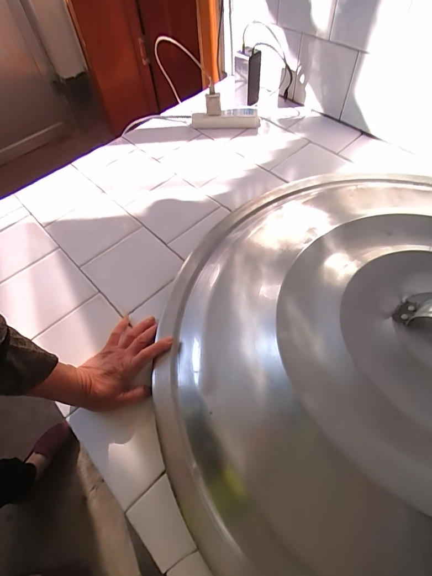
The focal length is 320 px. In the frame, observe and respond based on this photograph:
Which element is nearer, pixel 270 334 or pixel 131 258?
pixel 270 334

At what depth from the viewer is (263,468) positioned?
37.7 cm

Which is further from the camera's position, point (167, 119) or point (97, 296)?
point (167, 119)

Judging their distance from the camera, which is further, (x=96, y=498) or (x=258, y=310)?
(x=96, y=498)

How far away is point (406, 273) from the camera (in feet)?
1.532

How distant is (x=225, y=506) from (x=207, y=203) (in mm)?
543

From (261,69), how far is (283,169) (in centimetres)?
42.2

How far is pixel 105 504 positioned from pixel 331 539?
0.799m

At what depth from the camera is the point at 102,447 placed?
1.423 ft

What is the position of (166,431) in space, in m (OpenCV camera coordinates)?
(-0.066, 0.190, 0.425)

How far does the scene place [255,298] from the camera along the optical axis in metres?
0.478

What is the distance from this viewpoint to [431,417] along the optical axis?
1.205ft

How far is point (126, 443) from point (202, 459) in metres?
0.112

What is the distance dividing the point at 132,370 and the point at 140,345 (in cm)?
4.2

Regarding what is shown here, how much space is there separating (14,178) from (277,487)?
210.5cm

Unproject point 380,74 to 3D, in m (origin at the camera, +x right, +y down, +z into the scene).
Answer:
(0.364, -0.473, 0.708)

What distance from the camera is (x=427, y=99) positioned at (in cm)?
70.1

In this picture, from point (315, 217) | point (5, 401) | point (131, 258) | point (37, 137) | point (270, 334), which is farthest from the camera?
point (37, 137)

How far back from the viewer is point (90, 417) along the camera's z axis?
17.79 inches

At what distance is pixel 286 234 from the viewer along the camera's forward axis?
0.548 m

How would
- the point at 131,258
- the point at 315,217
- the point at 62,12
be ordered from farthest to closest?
the point at 62,12, the point at 131,258, the point at 315,217

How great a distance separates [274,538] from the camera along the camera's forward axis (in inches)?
13.69

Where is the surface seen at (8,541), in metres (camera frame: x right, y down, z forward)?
(-0.553, 0.675, 0.852)
